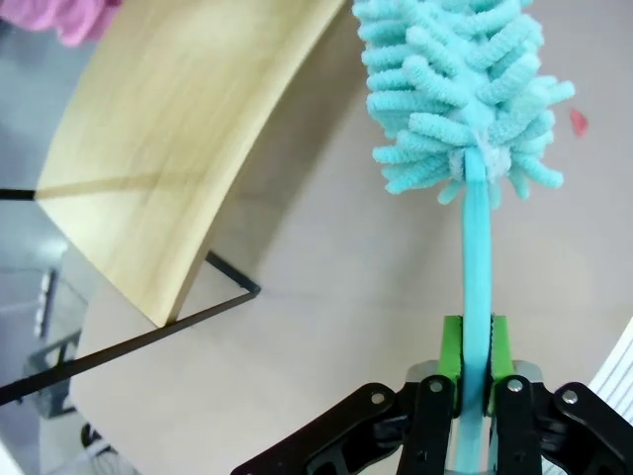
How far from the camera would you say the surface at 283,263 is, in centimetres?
Looks like 35.2 centimetres.

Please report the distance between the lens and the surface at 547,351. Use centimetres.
Approximately 32.7 centimetres.

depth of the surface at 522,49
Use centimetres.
The surface at 522,49 sits about 10.9 centimetres away.

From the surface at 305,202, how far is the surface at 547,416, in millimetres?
About 296 millimetres apart.

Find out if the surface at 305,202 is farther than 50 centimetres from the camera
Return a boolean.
False

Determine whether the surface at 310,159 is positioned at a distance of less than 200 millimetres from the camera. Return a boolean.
False

